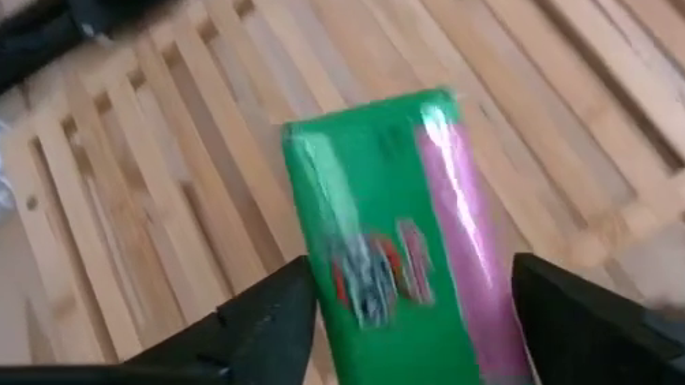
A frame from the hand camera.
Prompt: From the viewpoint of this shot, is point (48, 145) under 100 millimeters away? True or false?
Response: False.

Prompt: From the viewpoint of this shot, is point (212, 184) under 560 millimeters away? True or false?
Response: True.

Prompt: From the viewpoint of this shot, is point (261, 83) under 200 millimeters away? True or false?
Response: False.

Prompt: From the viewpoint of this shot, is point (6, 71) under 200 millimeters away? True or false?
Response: False.

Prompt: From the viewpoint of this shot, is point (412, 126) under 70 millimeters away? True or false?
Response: False.

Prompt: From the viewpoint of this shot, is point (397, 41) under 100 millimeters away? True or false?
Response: False.

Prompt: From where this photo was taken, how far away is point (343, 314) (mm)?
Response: 97 millimeters.

